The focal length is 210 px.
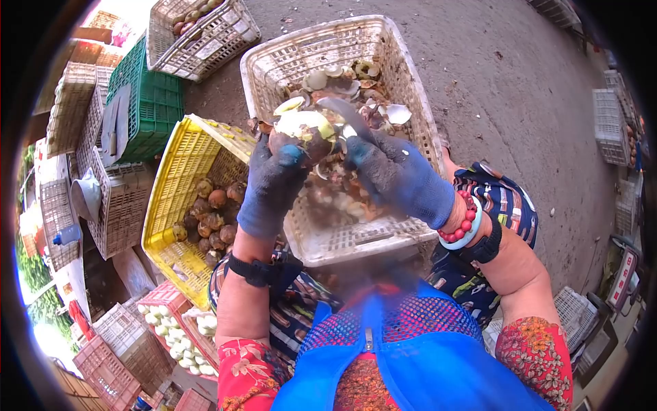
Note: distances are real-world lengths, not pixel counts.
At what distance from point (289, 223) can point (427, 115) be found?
1.187ft

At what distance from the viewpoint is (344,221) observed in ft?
2.085

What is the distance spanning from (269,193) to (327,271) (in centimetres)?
61.6

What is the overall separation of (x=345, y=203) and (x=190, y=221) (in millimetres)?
606

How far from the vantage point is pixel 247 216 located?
0.244 meters

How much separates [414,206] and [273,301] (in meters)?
0.283

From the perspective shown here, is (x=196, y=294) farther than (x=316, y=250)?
Yes

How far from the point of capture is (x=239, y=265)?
0.257 meters

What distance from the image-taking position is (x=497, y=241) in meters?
0.193

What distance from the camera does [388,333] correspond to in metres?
0.224

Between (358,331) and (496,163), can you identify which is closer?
(358,331)

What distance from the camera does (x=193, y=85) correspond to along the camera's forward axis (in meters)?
0.602

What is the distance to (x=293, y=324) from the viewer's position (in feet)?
1.148

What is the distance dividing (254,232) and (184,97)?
0.851 m

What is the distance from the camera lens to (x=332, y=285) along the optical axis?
0.780 meters

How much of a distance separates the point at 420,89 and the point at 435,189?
0.278 meters

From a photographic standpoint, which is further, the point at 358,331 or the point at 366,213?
the point at 366,213

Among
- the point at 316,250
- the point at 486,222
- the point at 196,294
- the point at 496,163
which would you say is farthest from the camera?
the point at 496,163

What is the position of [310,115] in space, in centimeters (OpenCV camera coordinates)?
(-2.7, -11.4, 21.1)

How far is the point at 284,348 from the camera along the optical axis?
33.8cm

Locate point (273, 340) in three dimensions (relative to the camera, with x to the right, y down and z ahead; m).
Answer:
(-0.114, 0.221, 0.329)

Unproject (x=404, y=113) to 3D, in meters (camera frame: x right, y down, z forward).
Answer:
(0.166, -0.255, 0.445)

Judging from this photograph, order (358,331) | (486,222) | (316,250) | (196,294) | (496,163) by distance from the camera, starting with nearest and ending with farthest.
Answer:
(486,222)
(358,331)
(316,250)
(196,294)
(496,163)
